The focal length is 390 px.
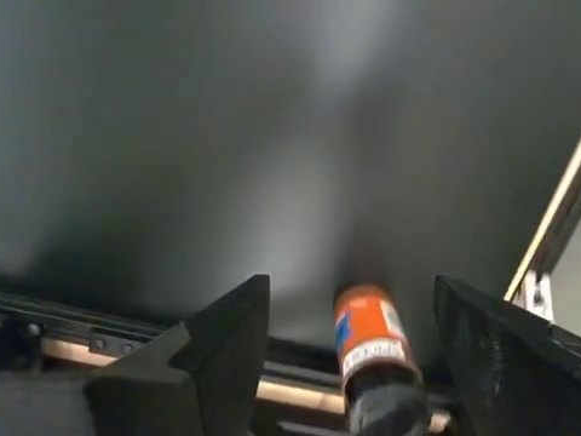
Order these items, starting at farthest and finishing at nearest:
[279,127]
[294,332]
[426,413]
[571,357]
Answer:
[294,332] → [279,127] → [426,413] → [571,357]

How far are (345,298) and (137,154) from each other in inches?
6.67

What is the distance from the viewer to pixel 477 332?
0.257 ft

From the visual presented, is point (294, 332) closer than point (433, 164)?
No

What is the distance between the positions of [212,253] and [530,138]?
8.98 inches

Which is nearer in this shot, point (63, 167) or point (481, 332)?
point (481, 332)

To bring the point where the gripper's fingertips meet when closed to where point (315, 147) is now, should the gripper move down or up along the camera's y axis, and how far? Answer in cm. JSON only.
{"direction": "up", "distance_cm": 6.5}

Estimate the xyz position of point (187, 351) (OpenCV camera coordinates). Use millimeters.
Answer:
(-17, 22, 65)

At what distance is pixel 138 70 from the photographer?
239mm

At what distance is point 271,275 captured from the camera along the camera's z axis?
0.28m

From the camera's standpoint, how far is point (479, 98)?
0.781ft

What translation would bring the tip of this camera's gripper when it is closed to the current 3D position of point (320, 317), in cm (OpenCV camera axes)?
(0.5, 5.6, 18.8)

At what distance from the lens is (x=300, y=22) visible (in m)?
0.23

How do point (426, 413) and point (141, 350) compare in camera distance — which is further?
point (426, 413)

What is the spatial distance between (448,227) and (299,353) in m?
0.15

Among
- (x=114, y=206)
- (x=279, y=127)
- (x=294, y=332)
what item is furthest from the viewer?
(x=294, y=332)

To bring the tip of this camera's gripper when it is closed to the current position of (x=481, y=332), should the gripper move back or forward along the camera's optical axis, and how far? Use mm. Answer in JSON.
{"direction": "back", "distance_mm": 32}

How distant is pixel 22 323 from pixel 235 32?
24.4 centimetres

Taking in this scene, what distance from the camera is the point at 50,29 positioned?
0.23 m

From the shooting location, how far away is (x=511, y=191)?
0.847 feet

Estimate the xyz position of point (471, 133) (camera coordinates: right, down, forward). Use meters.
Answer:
(0.117, -0.055, 0.246)

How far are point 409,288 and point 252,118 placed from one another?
165 mm

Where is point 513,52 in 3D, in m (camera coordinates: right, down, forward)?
(0.136, -0.100, 0.228)

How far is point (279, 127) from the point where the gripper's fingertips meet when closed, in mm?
161

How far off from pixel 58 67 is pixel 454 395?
36.0 cm

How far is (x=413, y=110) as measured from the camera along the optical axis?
0.794ft

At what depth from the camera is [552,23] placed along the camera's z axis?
222 mm
